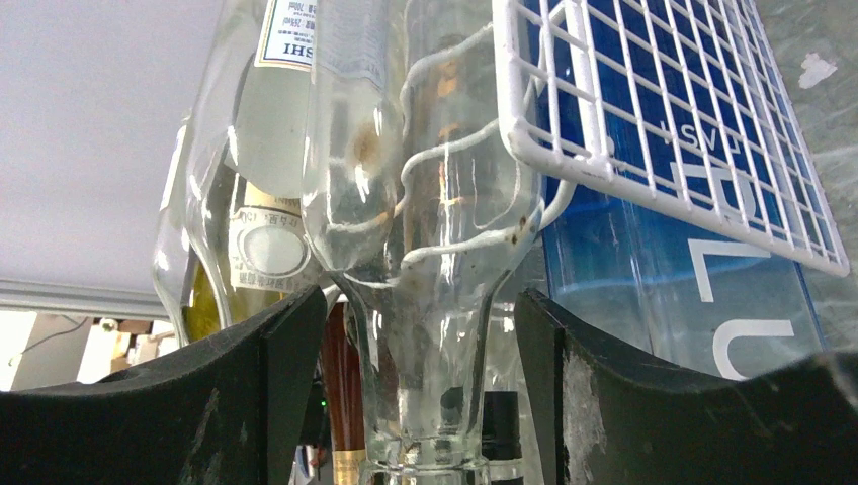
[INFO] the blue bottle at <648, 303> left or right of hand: right
